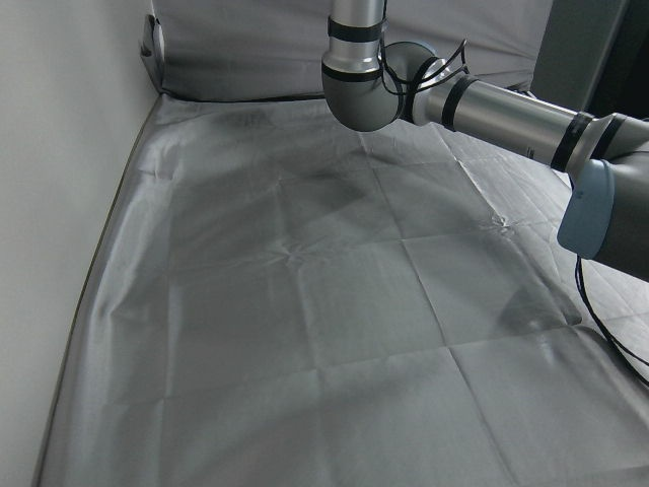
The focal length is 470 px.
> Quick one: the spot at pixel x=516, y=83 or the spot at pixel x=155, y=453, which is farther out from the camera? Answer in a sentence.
The spot at pixel x=516, y=83 is further.
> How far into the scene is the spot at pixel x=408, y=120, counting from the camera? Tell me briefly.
Depth: 81 cm.
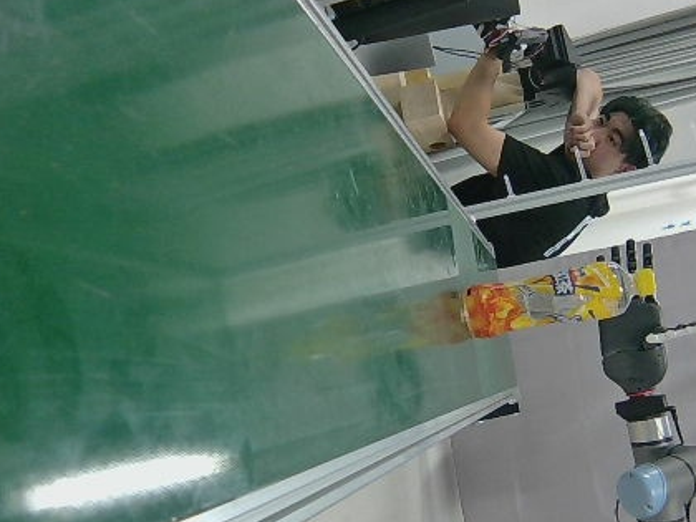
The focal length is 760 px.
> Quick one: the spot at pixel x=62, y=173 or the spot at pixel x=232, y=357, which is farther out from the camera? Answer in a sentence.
The spot at pixel x=232, y=357 is further.
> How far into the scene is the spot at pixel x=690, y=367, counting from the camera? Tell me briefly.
Depth: 158 cm.
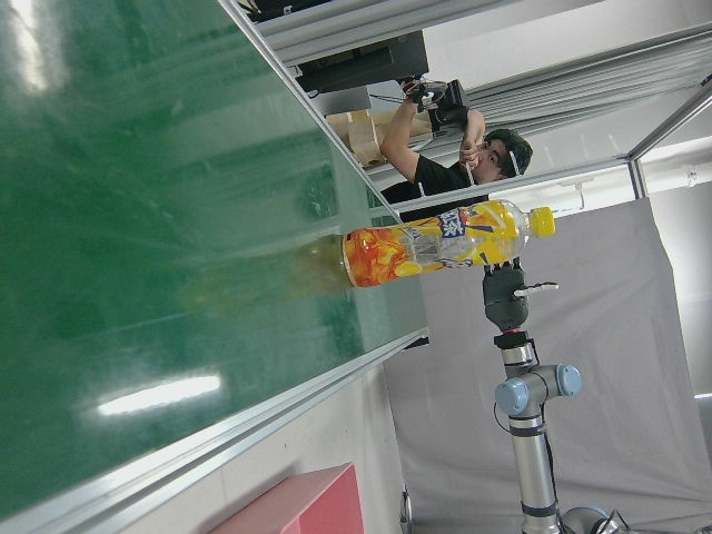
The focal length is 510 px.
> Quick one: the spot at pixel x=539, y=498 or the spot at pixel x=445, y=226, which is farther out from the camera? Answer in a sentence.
The spot at pixel x=539, y=498 is further.
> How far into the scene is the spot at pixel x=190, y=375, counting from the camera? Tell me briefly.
Depth: 21 cm.
